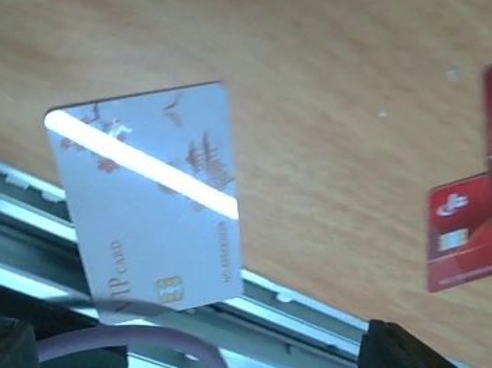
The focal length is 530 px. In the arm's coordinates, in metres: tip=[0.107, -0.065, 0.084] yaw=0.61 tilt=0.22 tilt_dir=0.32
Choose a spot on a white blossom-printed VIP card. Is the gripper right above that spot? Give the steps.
White blossom-printed VIP card: at (146, 161)
Where the gripper would land: (146, 148)
Error right in the image ≈ -0.001 m
Error up in the image ≈ -0.004 m
Image right, in the arm's axes = (cos(yaw), sin(yaw)) = (cos(0.61), sin(0.61)) = (0.820, 0.573)
Image up, in the arm's axes = (-sin(yaw), cos(yaw)) = (-0.573, 0.820)
Move = error right × image right + error up × image up = -0.001 × (0.820, 0.573) + (-0.004) × (-0.573, 0.820) = (0.001, -0.004) m
New position = tip + move = (0.107, -0.065) + (0.001, -0.004) = (0.108, -0.069) m
Distance to move = √(0.001² + (-0.004)²) = 0.004 m
Lined up (within 0.02 m)? 0.004 < 0.02, so yes
